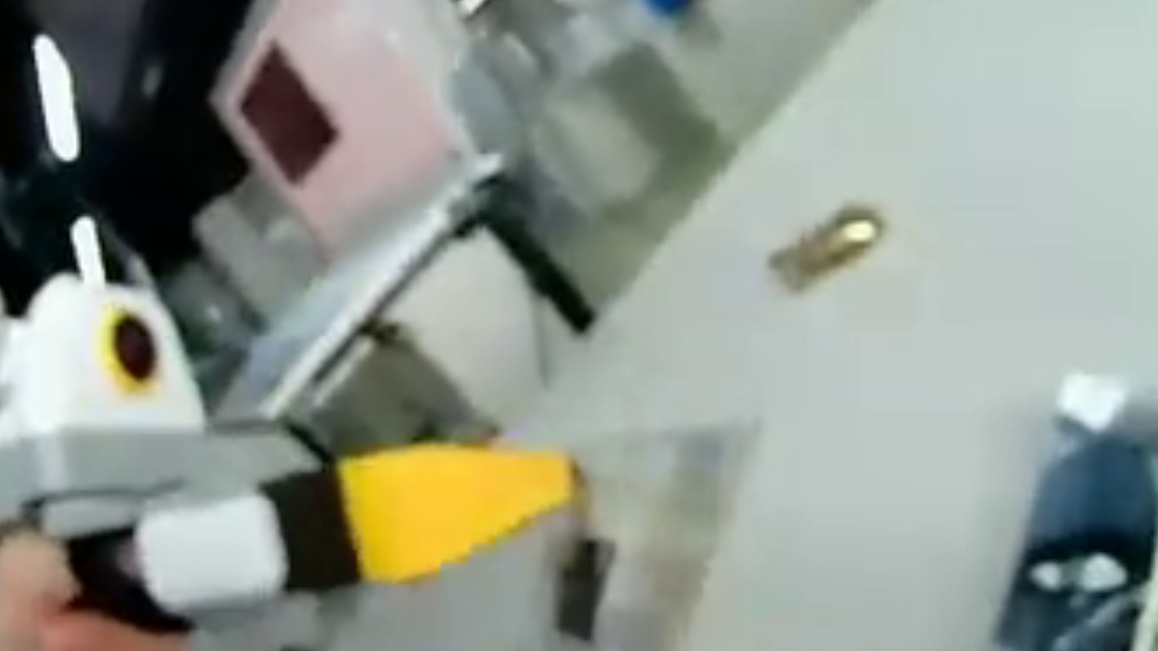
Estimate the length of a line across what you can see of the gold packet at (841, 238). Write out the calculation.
Actual span ≈ 6.8 cm
Edge pixels: (777, 282), (879, 214)
Span in the image = √((879 − 777)² + (282 − 214)²) = 123 px
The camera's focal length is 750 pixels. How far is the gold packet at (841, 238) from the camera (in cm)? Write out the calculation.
Distance = focal length × actual span / span in the image = 750 × 6.8 / 123 = 41.5 cm
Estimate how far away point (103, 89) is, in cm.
62.1
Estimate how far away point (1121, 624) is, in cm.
13.9
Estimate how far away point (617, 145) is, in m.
3.396
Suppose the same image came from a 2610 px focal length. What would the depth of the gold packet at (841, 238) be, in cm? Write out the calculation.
Distance = focal length × actual span / span in the image = 2610 × 6.8 / 123 = 144.3 cm
